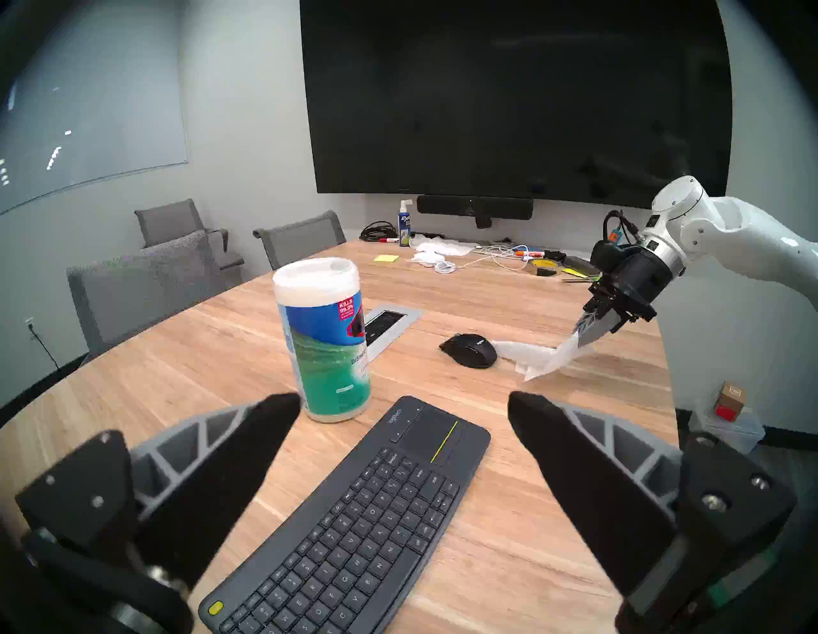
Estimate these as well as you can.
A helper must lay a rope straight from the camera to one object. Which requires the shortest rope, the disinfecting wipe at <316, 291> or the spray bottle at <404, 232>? The disinfecting wipe.
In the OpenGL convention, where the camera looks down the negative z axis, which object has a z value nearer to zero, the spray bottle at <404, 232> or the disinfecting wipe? The disinfecting wipe.
